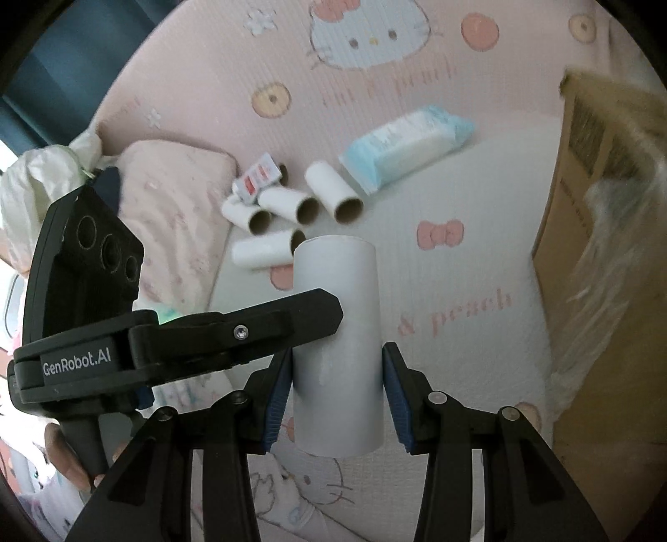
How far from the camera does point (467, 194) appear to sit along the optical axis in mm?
262

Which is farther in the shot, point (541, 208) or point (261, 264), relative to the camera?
point (261, 264)

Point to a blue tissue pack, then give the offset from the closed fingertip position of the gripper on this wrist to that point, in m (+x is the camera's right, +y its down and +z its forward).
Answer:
(400,150), offset (0.083, -0.201, 0.157)

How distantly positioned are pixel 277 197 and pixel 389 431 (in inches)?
12.80

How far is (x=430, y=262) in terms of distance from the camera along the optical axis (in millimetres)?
250

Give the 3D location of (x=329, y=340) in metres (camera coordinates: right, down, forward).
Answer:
(-0.002, 0.024, 0.102)

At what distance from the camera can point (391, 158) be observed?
0.957ft

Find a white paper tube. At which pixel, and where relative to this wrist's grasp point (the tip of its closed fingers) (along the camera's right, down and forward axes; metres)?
[338,275], offset (0.001, -0.039, -0.020)

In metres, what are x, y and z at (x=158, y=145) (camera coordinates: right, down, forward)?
(-0.359, -0.278, 0.377)

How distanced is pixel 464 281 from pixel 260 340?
0.697 ft

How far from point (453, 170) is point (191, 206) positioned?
426mm

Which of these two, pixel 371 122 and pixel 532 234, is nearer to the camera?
pixel 532 234

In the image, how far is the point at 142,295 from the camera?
0.31 m

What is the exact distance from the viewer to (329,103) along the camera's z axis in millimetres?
333

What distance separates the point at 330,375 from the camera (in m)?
0.10

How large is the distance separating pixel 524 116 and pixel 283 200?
0.41m

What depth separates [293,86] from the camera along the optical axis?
1.028ft

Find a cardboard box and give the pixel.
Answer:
(584, 209)

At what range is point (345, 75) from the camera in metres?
0.29

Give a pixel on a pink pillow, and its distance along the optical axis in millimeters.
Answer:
[175,200], 387 millimeters

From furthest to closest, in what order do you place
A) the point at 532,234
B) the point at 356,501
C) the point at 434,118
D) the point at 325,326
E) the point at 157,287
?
the point at 157,287 → the point at 434,118 → the point at 532,234 → the point at 356,501 → the point at 325,326
